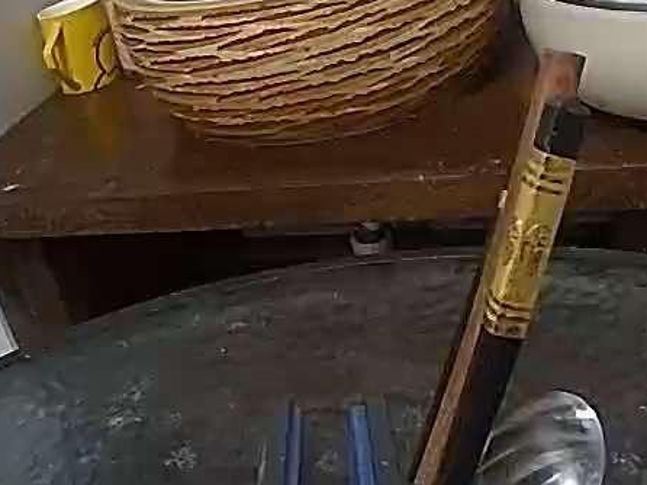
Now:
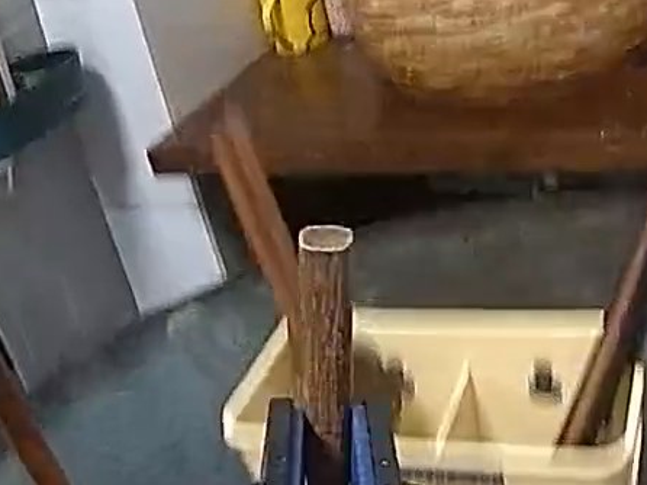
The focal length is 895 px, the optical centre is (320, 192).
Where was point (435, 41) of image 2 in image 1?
[223, 74]
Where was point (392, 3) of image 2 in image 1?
[173, 33]
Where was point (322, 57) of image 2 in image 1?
[112, 97]
